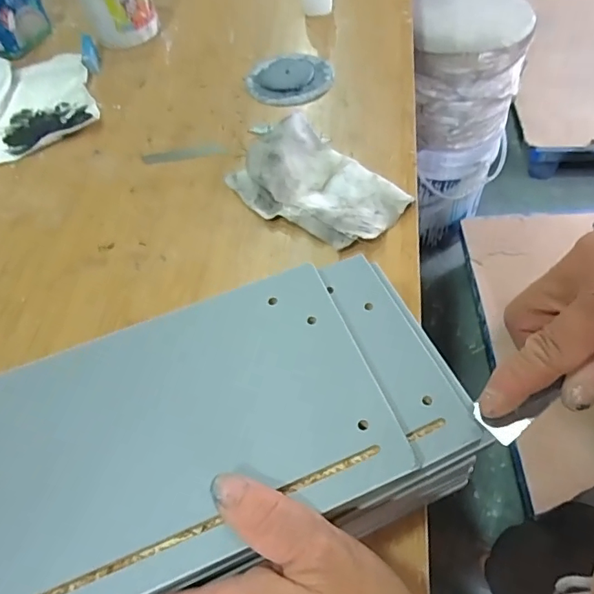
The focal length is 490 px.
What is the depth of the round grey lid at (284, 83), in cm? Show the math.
Edges: (246, 79), (334, 79)
Real size ≈ 11.8 cm
Size in the image = 334 - 246 = 88 px
Depth = focal length * real size / size in the image = 490 * 11.8 / 88 = 65.7 cm
